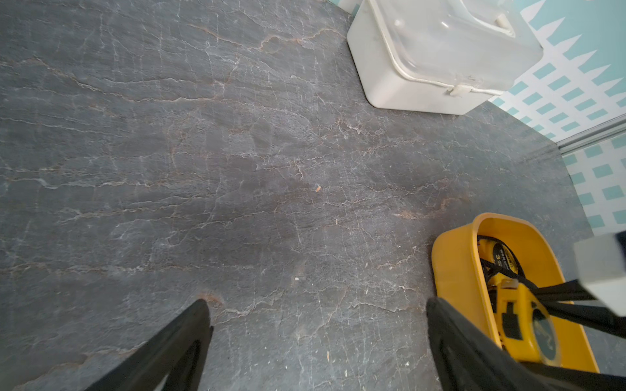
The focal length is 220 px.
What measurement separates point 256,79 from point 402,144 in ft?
0.718

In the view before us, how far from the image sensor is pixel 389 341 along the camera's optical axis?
0.216m

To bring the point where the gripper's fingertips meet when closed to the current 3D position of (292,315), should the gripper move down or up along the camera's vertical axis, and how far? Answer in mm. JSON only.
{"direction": "down", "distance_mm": 51}

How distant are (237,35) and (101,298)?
27.7 cm

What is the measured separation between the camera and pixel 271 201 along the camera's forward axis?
0.702 feet

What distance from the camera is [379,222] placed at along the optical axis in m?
0.260

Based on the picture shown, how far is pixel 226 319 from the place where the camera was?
6.61 inches

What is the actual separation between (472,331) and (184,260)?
0.598ft

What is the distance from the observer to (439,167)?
348 mm

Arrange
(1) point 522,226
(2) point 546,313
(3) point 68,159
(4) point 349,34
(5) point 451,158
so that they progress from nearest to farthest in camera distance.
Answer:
(3) point 68,159 < (2) point 546,313 < (1) point 522,226 < (4) point 349,34 < (5) point 451,158

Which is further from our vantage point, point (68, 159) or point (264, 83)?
point (264, 83)

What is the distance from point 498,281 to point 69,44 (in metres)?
0.471

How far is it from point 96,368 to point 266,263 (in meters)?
0.116

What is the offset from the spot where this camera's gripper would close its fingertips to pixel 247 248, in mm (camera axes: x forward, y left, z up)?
(96, 60, 2)

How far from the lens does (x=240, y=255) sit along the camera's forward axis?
18.7cm

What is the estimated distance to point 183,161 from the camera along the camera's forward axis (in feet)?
0.634

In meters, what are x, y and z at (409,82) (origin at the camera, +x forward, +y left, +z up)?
(0.283, -0.121, 0.130)

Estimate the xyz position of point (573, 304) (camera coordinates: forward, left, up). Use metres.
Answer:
(0.201, -0.237, -0.099)

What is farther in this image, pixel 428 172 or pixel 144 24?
pixel 428 172

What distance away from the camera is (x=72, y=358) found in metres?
0.130

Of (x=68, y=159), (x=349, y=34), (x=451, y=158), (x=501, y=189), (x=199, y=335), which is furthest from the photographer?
(x=501, y=189)

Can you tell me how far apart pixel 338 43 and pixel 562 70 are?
21.22 inches

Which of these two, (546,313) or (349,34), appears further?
(349,34)

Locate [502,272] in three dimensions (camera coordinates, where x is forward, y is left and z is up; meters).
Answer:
(0.251, -0.215, -0.089)

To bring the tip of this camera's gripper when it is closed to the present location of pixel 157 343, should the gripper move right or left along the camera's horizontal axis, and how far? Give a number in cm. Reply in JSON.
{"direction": "left", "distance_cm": 5.0}

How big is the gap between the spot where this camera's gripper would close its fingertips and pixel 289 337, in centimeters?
11.0

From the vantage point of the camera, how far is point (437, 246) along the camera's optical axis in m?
0.265
